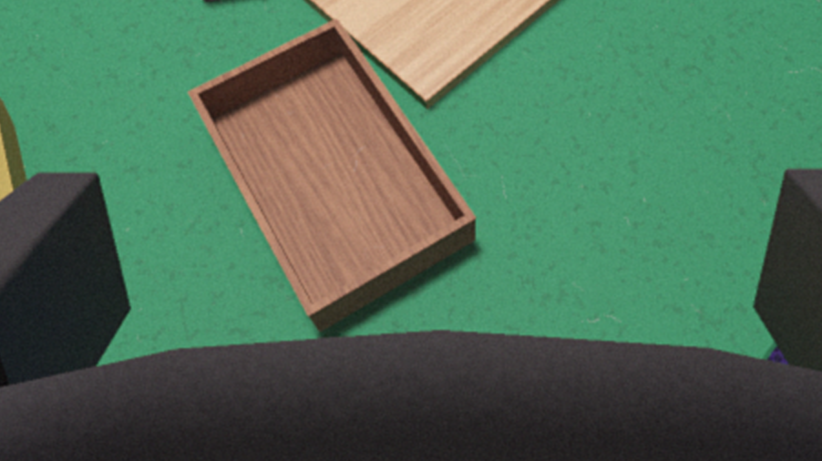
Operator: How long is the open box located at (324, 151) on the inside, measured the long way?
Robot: 119 millimetres
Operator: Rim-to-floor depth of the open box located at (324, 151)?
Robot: 22 millimetres
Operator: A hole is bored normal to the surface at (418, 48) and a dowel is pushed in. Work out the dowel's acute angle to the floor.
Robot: 90 degrees
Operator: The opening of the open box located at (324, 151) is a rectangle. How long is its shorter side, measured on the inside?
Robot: 73 millimetres
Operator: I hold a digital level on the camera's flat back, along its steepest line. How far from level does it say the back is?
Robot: 22 degrees
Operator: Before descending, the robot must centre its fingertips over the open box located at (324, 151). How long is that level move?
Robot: 131 millimetres
